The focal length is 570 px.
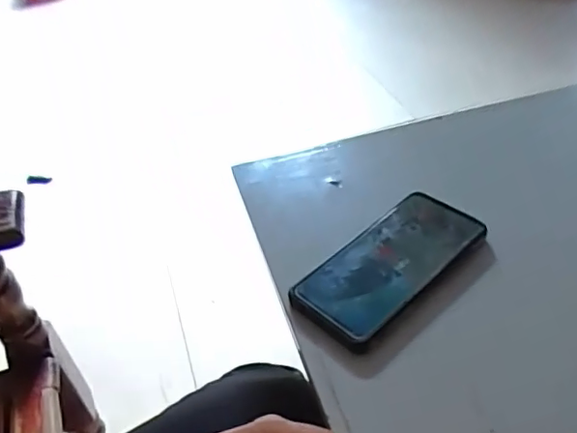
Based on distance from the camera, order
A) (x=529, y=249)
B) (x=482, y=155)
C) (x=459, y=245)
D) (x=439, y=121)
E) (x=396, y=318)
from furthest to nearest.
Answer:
(x=482, y=155) → (x=439, y=121) → (x=529, y=249) → (x=459, y=245) → (x=396, y=318)

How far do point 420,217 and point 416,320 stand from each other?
11.3 centimetres

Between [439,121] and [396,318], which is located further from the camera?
[439,121]

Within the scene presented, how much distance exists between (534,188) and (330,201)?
34.3 cm

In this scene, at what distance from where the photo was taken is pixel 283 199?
56.9 cm

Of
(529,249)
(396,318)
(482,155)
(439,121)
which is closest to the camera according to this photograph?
(396,318)

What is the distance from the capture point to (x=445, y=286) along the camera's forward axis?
444 millimetres

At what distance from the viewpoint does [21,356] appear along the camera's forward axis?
76.5 centimetres

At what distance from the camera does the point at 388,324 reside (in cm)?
42.0

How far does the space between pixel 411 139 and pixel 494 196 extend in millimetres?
180

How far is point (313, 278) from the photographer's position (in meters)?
0.452

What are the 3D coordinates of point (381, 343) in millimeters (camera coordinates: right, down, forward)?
(68, 92, 411)

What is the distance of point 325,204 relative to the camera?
57.9cm

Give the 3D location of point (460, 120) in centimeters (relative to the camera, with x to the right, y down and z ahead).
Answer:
(20.2, -11.3, 66.1)

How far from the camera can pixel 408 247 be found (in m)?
0.476

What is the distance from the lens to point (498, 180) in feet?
2.465

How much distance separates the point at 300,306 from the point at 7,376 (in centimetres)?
50.6

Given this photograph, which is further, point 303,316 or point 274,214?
point 274,214

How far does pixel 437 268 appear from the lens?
45.4 centimetres

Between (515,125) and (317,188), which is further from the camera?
(515,125)

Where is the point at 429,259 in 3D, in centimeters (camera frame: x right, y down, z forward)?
(11.5, 3.5, 46.1)

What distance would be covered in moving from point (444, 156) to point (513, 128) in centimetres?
9.0

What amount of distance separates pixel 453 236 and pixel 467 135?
0.248 m
